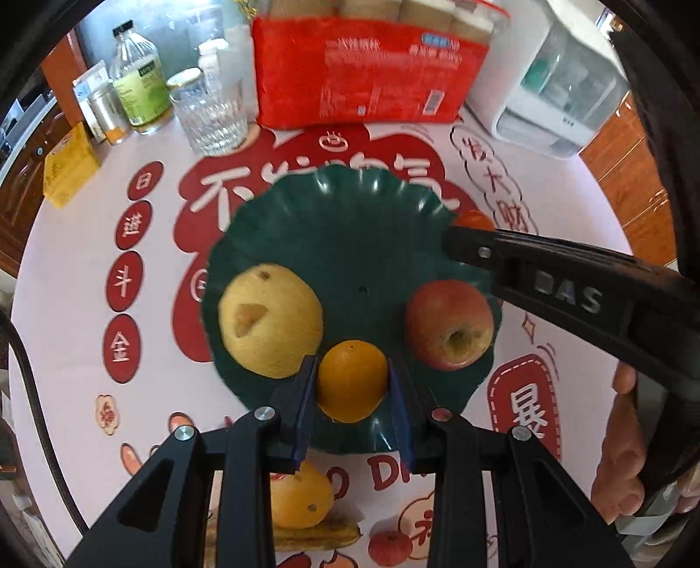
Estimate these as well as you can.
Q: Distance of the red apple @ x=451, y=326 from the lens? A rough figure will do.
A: 163 millimetres
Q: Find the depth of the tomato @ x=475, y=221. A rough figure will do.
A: 138 millimetres
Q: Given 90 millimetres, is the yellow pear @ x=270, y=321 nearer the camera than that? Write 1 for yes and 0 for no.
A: 0
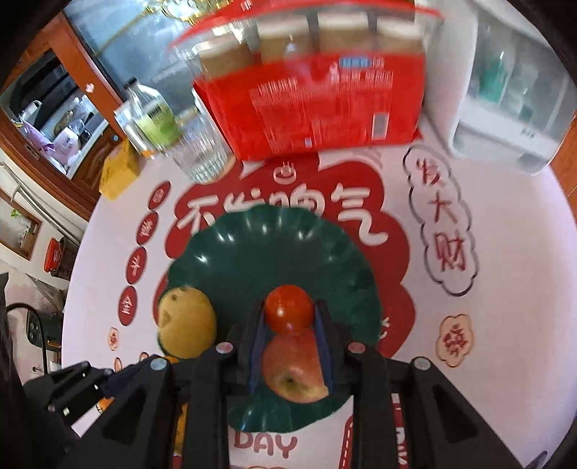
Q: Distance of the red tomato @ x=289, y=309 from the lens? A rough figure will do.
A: 108 millimetres
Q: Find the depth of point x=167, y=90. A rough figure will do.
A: 327 millimetres
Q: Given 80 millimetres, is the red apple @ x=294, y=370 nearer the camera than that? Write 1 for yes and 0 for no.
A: 0
